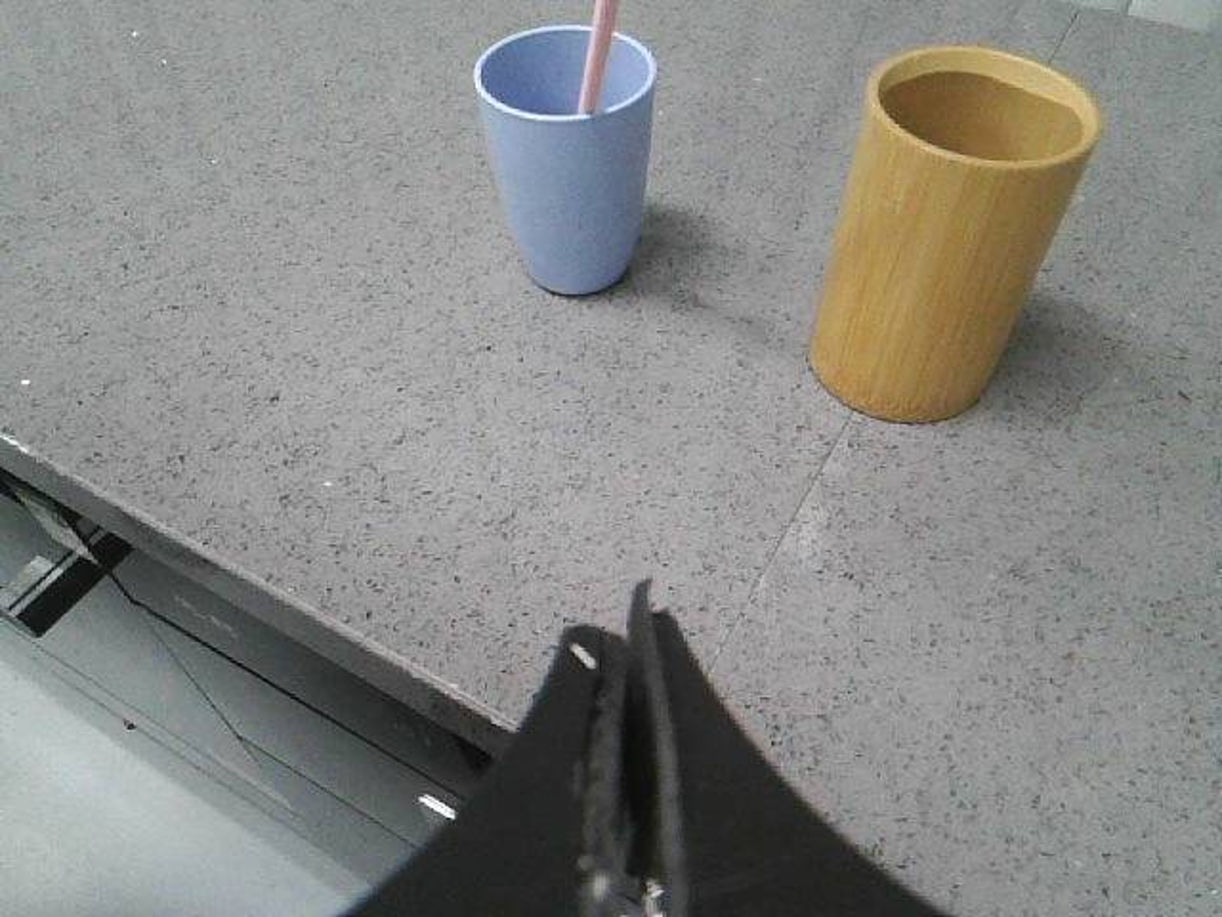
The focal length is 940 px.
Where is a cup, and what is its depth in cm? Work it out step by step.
Location: (978, 138)
Endpoints: (845, 189), (1035, 275)
Size in pixels = √((1035 − 845)² + (275 − 189)²) = 209 px
Real size ≈ 7.8 cm
Distance = focal length × real size / size in pixels = 940 × 7.8 / 209 = 35.1 cm
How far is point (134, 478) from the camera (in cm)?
40.0
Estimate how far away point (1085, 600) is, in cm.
35.5
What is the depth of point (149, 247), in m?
0.503
